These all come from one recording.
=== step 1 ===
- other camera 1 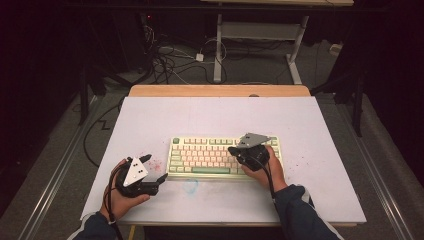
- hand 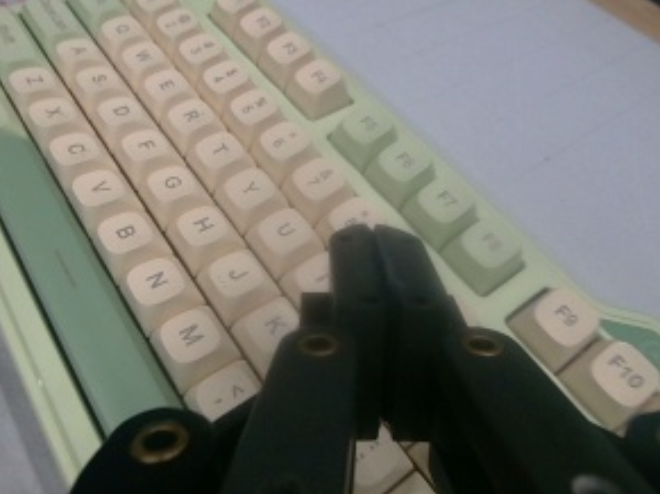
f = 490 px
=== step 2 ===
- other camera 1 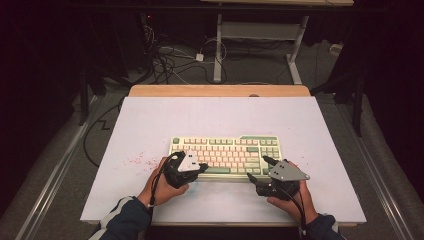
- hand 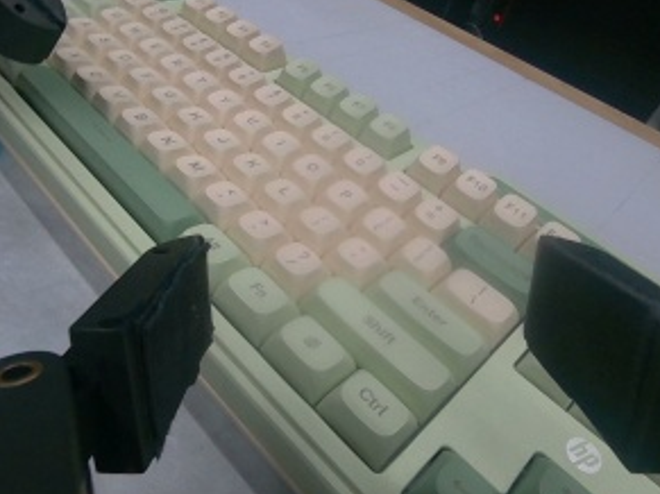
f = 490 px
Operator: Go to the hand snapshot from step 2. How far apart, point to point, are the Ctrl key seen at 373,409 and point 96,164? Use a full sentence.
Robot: The Ctrl key seen at 373,409 and point 96,164 sit about 13.1 cm from each other.
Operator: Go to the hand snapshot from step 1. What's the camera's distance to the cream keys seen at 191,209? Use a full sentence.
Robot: The cream keys seen at 191,209 appear at a camera distance of 14.5 cm.
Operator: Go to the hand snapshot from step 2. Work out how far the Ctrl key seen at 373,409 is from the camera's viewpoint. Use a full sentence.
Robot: As far as I can tell, the Ctrl key seen at 373,409 is 12.6 cm from the camera.
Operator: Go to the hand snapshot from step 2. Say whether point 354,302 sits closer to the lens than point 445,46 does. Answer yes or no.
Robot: Yes
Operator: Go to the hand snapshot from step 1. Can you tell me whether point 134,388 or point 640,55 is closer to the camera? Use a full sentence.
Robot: When point 134,388 and point 640,55 are compared by distance to the camera, the closer is point 134,388.
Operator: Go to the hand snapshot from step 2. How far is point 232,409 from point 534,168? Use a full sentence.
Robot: The 3D distance between point 232,409 and point 534,168 comes to 24.1 cm.
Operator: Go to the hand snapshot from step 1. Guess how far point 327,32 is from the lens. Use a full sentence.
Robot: As far as I can tell, point 327,32 is 26.0 cm from the camera.
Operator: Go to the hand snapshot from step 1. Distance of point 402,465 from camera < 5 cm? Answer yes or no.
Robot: No
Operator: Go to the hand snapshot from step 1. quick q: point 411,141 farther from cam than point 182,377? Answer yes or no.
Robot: Yes
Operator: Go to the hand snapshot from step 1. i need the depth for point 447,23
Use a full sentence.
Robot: The camera's distance to point 447,23 comes out to 28.2 cm.
